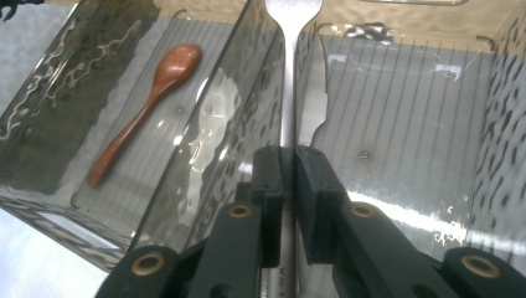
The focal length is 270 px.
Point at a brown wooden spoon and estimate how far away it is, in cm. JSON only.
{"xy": [180, 61], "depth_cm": 28.1}
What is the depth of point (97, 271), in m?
0.240
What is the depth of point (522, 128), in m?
0.147
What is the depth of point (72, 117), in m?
0.270
